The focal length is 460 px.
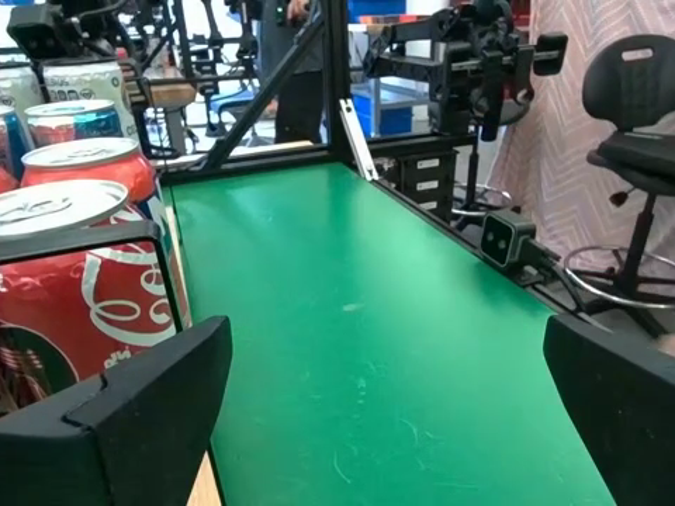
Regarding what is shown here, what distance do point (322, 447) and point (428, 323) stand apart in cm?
15.1

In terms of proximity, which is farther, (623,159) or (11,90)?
(623,159)

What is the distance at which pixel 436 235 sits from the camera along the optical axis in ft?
1.78

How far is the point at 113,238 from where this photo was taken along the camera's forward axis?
0.367 ft

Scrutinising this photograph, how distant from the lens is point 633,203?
6.398ft

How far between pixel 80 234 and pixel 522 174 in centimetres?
291.3

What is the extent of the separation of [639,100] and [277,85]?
154.3 centimetres

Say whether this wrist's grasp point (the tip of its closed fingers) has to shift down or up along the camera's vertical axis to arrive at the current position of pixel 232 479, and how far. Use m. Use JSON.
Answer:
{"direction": "down", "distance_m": 0.110}

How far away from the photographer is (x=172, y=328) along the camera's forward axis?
12.9cm

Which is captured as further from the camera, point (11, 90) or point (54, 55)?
point (54, 55)

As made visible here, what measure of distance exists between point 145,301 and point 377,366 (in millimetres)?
245

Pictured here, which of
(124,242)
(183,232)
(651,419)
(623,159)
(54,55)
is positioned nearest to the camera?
(651,419)

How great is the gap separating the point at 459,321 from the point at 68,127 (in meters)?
0.32

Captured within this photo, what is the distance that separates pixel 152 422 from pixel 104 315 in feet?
0.19

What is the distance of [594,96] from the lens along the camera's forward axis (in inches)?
67.28

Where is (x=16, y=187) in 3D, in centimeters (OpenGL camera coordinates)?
(-16.3, 3.3, -23.4)

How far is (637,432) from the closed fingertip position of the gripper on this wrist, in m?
0.05

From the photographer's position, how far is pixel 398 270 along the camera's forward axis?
46.9 centimetres

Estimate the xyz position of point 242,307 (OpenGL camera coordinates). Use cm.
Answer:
(-8.7, -5.0, -42.1)

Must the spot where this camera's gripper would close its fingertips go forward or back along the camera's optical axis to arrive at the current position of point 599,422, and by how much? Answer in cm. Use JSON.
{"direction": "back", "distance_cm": 2.3}

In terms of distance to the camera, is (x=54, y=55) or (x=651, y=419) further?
(x=54, y=55)

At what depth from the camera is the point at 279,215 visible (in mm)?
617

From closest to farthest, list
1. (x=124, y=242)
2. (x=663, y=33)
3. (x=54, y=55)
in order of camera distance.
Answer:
(x=124, y=242) < (x=54, y=55) < (x=663, y=33)

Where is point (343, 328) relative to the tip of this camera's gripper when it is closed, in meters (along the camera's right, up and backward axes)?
(-0.007, -0.044, -0.276)

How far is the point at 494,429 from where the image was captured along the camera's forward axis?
283mm

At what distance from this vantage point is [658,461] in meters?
0.07

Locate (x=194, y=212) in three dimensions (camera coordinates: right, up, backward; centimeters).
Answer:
(-19.7, 5.5, -63.7)
